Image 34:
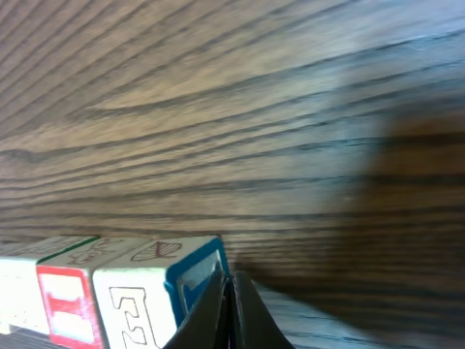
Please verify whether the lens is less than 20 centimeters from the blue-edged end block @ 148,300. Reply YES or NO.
YES

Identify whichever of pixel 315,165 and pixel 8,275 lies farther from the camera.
Pixel 8,275

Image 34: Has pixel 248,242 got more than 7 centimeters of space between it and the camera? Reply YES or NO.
YES

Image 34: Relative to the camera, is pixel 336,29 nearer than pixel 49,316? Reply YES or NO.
YES

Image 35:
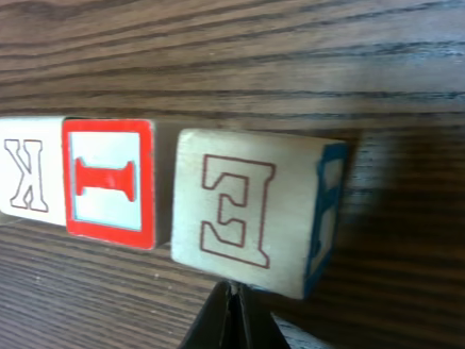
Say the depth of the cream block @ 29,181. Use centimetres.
Around 9.5 centimeters

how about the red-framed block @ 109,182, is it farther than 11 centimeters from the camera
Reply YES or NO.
NO

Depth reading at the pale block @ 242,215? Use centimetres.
Around 6.8 centimeters

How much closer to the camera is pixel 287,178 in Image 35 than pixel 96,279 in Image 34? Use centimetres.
3.1 centimeters

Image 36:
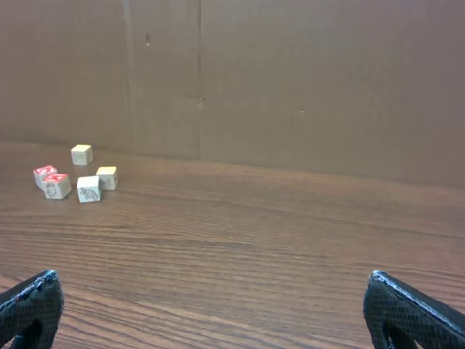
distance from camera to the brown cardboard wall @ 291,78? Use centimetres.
Around 56.1 centimeters

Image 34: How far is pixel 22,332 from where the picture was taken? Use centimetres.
Around 18.5 centimeters

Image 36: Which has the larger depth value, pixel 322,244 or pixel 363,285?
Pixel 322,244

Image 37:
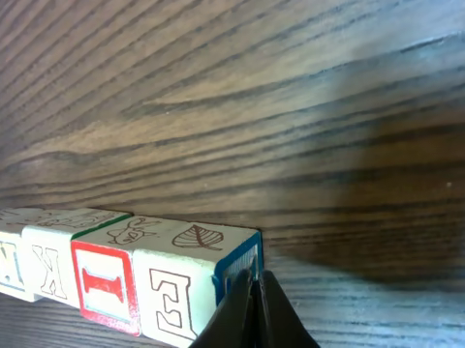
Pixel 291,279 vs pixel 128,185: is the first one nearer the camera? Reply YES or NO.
YES

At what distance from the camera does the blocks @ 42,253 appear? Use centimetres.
Around 12.2 centimeters

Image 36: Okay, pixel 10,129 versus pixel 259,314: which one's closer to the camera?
Pixel 259,314

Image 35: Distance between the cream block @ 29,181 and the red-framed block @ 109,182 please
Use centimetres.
Around 2.9 centimeters

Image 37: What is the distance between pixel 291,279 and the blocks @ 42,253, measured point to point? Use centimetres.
Around 9.3 centimeters

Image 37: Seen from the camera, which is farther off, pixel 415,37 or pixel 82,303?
Pixel 82,303

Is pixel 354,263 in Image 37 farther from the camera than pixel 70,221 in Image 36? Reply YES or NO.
NO

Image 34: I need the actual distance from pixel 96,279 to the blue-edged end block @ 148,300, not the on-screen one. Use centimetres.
Around 2.1 centimeters

